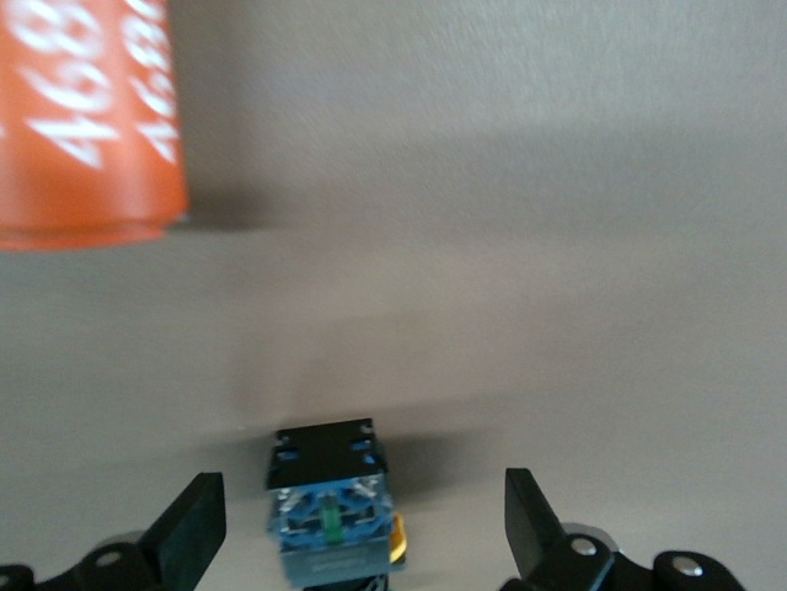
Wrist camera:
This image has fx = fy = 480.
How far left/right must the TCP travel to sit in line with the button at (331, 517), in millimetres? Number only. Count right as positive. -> -9
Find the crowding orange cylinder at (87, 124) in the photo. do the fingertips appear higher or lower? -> lower
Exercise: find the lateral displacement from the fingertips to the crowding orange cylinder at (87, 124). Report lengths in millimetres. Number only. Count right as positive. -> -46
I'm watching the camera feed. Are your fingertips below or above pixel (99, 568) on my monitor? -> above
